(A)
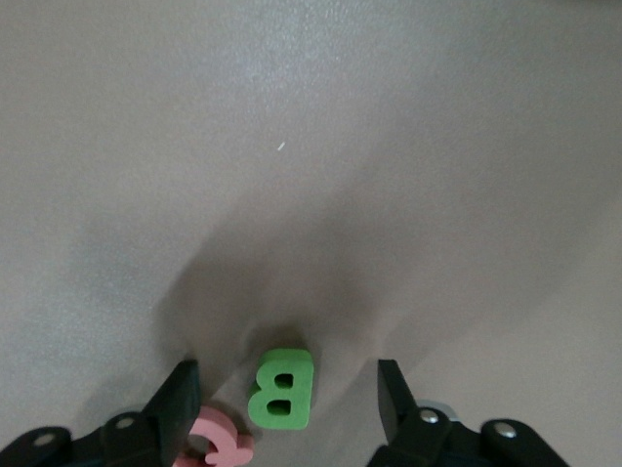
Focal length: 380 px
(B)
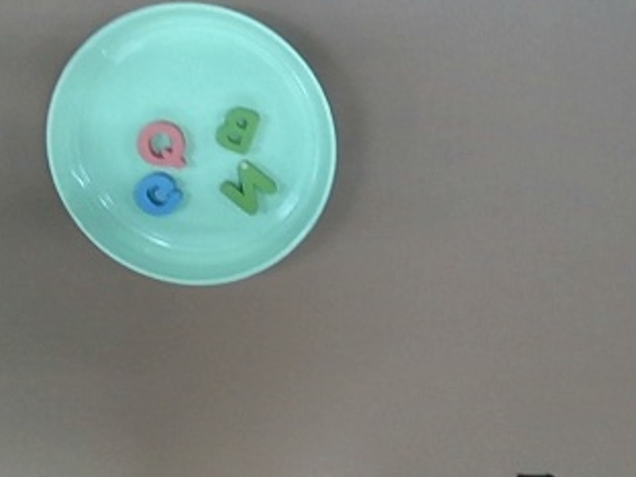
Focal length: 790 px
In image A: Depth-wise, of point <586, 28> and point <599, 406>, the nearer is point <586, 28>.
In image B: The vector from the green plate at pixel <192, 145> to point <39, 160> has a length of 11.3 centimeters.
